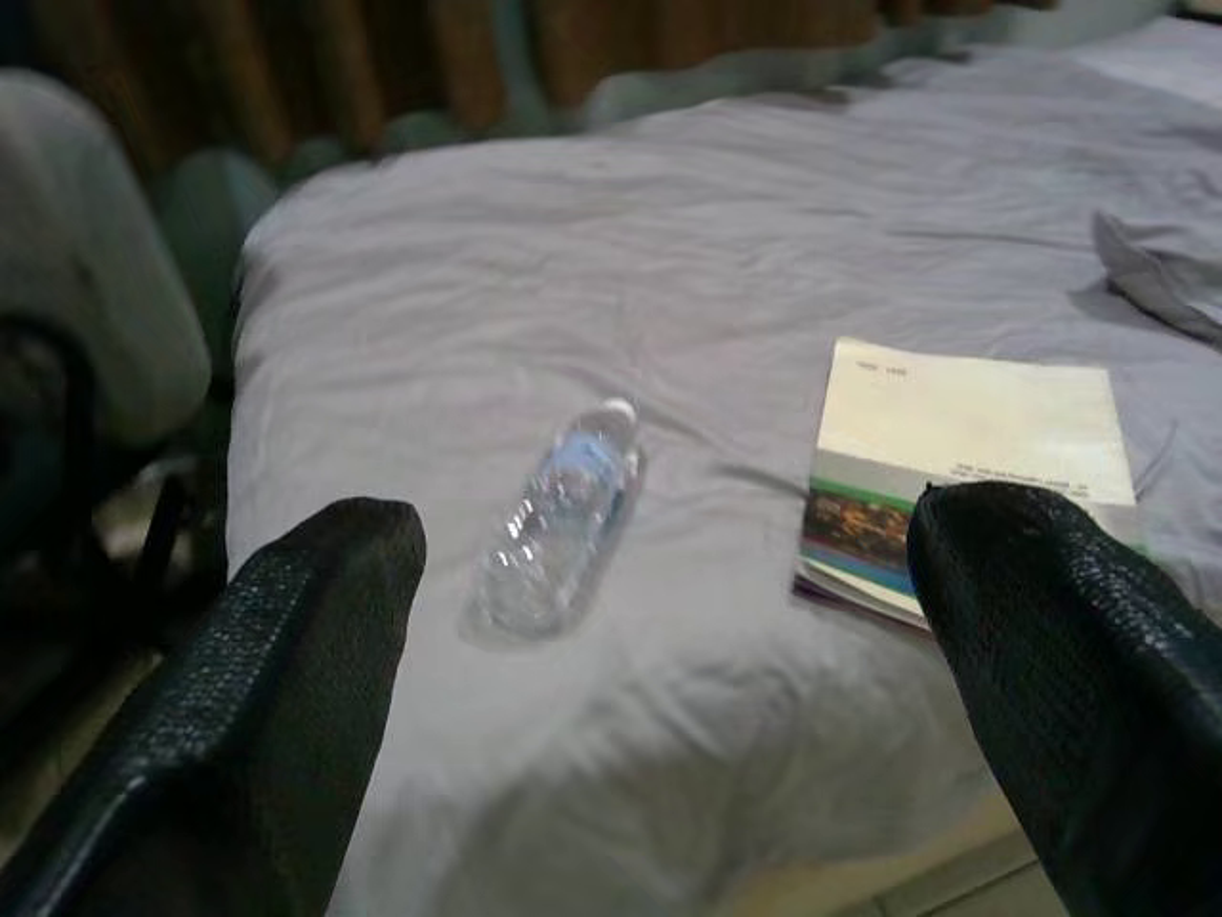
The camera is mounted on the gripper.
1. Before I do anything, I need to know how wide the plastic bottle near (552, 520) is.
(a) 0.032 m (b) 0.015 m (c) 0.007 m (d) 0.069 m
d
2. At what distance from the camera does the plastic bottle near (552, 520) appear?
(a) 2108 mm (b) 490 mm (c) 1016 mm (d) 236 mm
b
